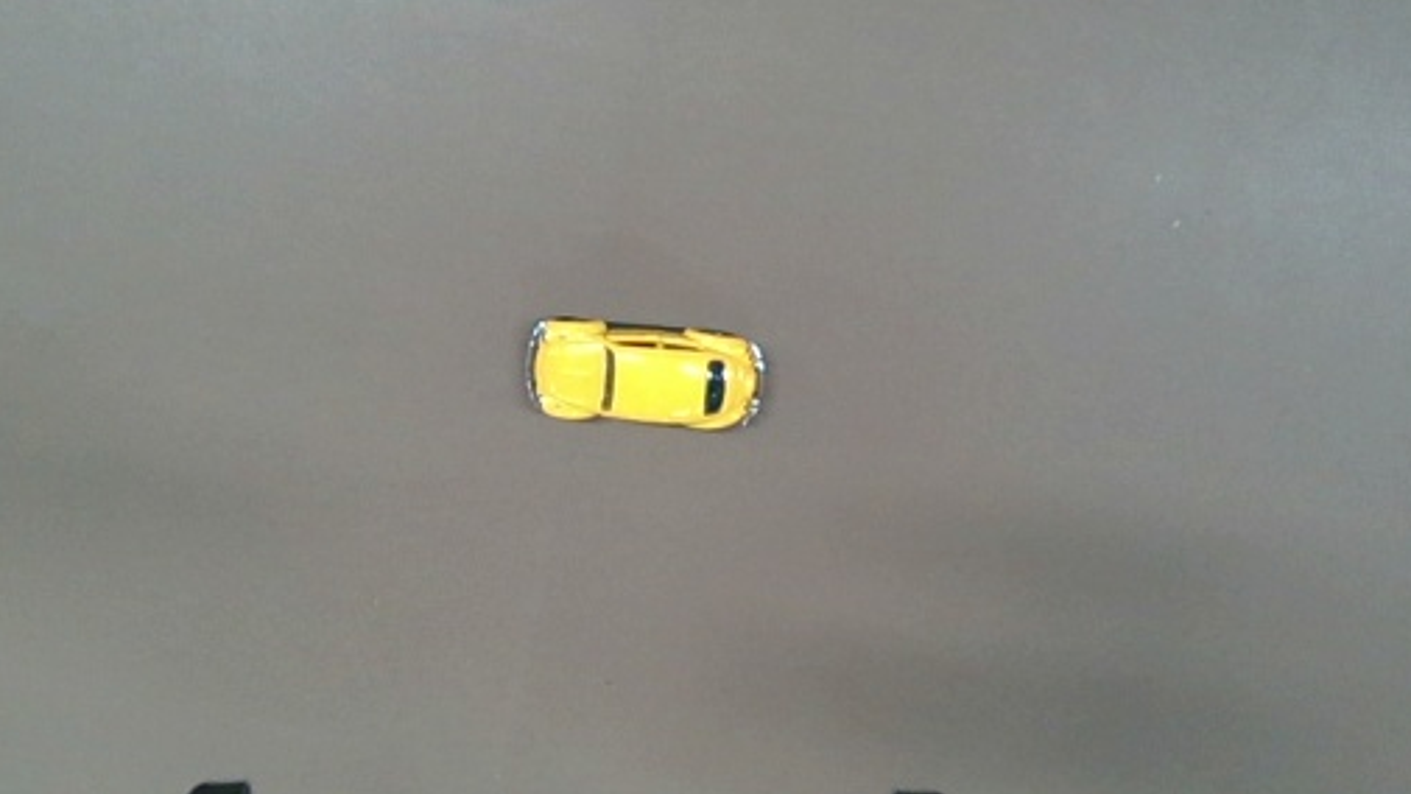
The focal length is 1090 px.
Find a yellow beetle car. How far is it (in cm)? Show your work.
Location: (624, 373)
Edge pixels: (526, 366), (760, 383)
Size in the image = sqrt((760 - 526)**2 + (383 - 366)**2) = 235 px
Real size ~ 11.1 cm
Depth = focal length * real size / size in the image = 1090 * 11.1 / 235 = 51.5 cm
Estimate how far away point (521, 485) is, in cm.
55.5
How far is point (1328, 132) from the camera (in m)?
0.50
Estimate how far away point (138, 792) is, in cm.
60.4
